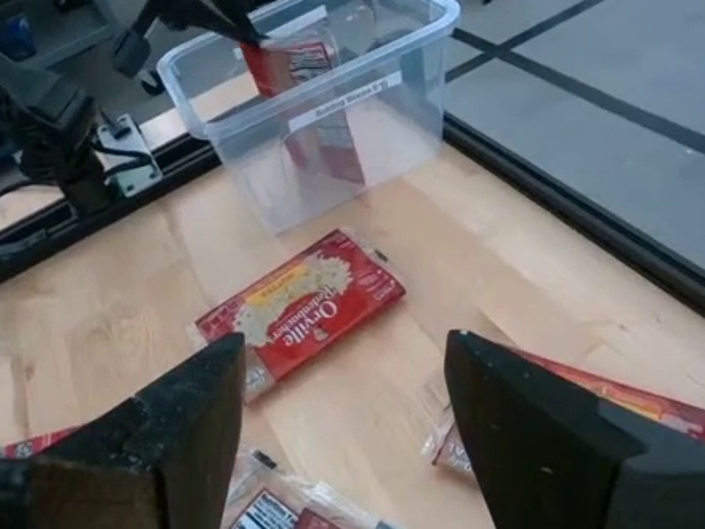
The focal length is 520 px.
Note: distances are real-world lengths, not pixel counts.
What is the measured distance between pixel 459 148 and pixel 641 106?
163.1 centimetres

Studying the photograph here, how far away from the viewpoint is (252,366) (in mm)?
407

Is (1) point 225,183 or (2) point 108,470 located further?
(1) point 225,183

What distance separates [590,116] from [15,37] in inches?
103.84

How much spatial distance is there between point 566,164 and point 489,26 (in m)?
1.016

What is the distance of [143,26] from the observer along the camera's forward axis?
395 millimetres

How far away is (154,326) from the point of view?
467mm

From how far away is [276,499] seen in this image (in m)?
0.344

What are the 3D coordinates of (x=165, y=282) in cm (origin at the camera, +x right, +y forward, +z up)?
(-18.8, 50.2, -1.9)

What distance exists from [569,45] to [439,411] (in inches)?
87.65

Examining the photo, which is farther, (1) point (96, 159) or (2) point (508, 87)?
(2) point (508, 87)

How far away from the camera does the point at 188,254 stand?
0.524 m

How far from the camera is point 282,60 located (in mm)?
460

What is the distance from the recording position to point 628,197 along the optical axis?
5.249ft

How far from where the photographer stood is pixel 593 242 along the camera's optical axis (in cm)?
44.5

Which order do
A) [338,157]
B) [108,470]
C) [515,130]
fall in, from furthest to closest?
[515,130] > [338,157] > [108,470]

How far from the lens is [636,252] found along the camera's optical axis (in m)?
0.418

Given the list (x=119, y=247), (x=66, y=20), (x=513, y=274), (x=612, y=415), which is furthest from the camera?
(x=66, y=20)

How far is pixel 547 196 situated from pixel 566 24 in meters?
2.188

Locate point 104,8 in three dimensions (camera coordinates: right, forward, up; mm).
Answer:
(-1273, 2509, 1317)

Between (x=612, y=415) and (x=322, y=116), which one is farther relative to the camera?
(x=322, y=116)

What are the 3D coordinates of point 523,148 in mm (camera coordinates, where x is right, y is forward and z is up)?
(569, 1819, 393)

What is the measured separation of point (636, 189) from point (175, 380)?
1.781 m
